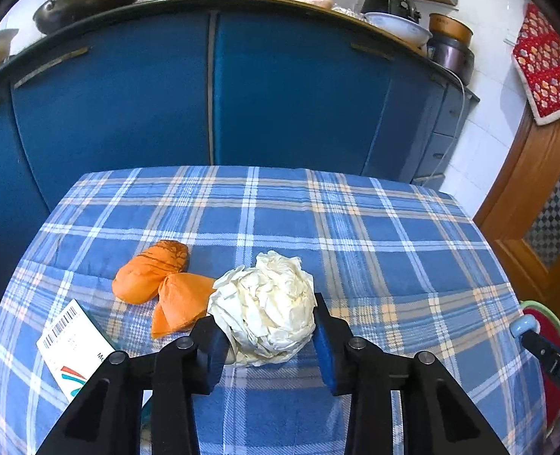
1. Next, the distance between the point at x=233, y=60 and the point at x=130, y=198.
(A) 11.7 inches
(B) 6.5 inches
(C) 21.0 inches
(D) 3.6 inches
(A)
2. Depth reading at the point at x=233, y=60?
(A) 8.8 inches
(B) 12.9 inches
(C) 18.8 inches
(B)
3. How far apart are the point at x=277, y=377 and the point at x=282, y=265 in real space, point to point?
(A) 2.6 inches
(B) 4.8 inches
(A)
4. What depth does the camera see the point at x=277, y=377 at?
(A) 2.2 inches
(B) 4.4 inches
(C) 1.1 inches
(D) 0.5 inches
(B)
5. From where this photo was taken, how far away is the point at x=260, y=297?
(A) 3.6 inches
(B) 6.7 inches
(A)
